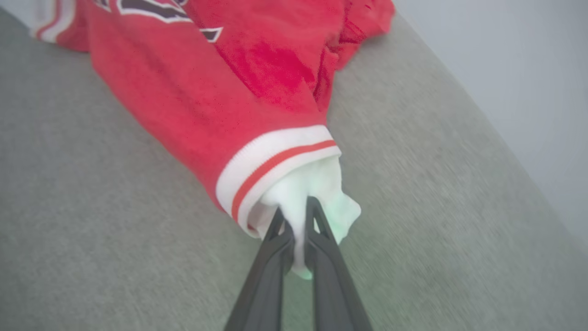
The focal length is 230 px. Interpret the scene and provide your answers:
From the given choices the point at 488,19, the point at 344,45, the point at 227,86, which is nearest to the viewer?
the point at 227,86

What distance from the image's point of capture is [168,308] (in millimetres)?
129

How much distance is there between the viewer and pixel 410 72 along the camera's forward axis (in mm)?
223

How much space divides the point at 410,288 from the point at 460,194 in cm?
8.9

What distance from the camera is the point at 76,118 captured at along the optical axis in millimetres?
152

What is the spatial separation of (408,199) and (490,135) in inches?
4.98

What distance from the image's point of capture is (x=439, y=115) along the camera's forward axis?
210 mm

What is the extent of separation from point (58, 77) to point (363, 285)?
0.852ft

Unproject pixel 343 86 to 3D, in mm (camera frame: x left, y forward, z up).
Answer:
(-43, 196, 66)

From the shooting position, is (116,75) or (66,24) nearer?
(116,75)

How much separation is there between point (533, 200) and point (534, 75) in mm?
191

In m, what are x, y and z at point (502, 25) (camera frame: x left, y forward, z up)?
(-0.268, 0.280, 0.179)

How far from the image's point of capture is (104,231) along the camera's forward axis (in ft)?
0.447

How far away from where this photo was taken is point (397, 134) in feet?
0.626

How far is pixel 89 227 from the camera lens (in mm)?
136

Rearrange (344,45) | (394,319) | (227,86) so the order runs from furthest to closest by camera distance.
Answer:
(344,45) → (394,319) → (227,86)

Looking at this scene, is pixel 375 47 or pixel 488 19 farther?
pixel 488 19

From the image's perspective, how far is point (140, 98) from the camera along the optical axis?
0.116 m

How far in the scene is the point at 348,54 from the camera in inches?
8.06

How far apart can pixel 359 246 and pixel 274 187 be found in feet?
0.300

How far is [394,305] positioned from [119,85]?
0.208 m

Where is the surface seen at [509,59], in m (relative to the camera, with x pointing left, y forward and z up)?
(-0.288, 0.293, 0.140)

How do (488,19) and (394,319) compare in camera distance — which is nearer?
(394,319)
